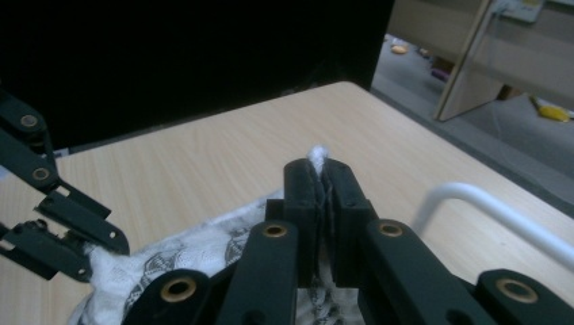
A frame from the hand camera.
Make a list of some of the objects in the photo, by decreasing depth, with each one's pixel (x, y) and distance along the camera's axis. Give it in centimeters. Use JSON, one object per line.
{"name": "yellow object", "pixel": [546, 110], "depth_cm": 177.3}
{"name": "white curved tube", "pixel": [539, 240], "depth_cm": 33.1}

